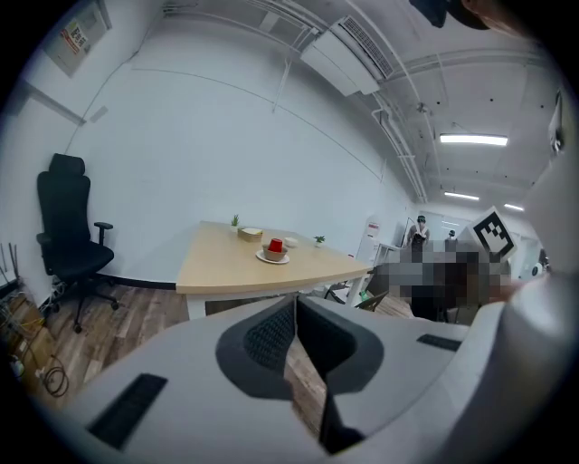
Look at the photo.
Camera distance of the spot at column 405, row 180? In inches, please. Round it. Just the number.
144
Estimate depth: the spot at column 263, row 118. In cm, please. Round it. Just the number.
119
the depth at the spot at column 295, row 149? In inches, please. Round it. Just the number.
58
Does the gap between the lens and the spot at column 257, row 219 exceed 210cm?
No
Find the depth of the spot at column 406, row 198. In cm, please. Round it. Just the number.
393
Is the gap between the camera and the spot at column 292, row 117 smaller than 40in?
No
